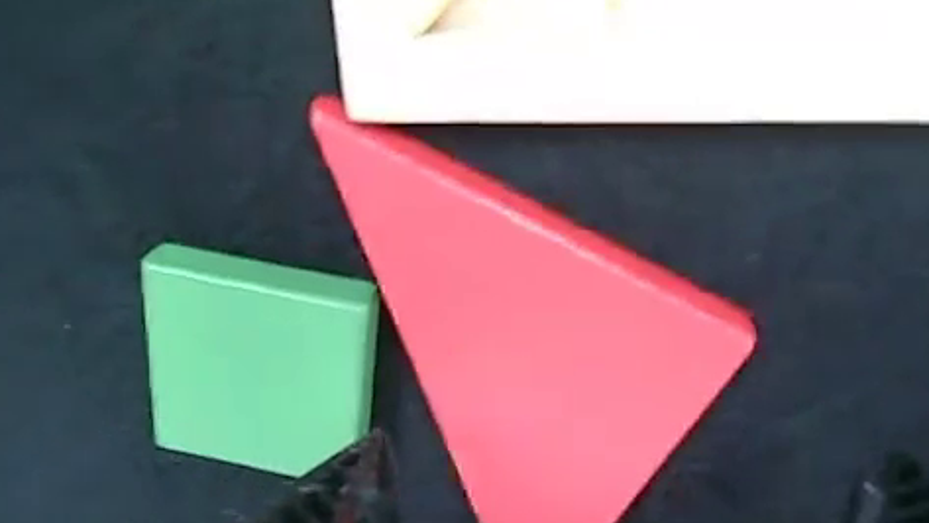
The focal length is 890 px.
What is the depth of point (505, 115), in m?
0.119
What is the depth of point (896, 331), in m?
0.132
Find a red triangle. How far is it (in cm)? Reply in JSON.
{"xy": [539, 345], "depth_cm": 13.6}
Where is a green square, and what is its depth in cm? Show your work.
Location: (262, 362)
Edges: (146, 343), (372, 386)
Size in the image = √((372 − 146)² + (386 − 343)²) = 230 px
Actual size ≈ 3.7 cm
Distance from the camera = focal length × actual size / size in the image = 890 × 3.7 / 230 = 14.3 cm
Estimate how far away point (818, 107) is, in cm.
11.4
